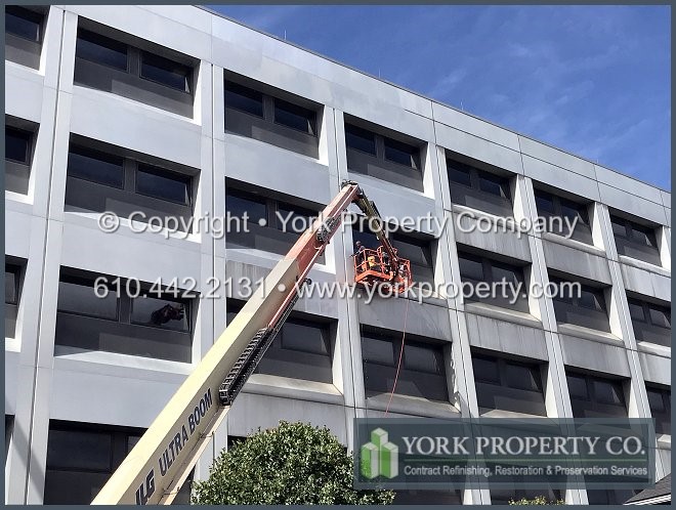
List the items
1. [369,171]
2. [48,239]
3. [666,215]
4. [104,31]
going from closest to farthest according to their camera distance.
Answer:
1. [48,239]
2. [104,31]
3. [369,171]
4. [666,215]

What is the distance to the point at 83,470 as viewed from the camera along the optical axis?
1952 centimetres

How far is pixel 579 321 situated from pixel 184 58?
20.8 meters

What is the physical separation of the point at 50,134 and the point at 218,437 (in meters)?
9.95

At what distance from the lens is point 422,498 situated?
2578 cm

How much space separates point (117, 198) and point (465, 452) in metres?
14.9

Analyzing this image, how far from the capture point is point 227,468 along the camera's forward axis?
15969mm

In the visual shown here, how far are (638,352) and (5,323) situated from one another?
27.4 meters

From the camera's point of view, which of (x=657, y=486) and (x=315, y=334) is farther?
(x=315, y=334)

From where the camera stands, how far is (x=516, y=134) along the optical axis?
35.5 metres

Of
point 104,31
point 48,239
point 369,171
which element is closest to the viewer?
point 48,239

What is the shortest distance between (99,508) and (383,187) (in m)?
20.7

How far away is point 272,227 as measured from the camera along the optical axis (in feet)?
86.4

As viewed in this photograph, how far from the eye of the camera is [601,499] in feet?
101

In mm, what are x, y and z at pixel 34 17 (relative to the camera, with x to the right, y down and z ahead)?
(-9412, -7349, 23344)

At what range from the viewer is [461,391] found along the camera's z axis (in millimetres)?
27828

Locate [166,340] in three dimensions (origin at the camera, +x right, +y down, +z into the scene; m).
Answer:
(-5.07, 2.53, 22.25)

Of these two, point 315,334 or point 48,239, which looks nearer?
point 48,239

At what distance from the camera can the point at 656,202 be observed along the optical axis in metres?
40.8

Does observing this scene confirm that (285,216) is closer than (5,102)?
No

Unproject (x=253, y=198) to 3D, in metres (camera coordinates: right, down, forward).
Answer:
(-2.96, -1.99, 26.39)

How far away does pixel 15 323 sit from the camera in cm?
1959

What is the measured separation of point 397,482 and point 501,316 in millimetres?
9004
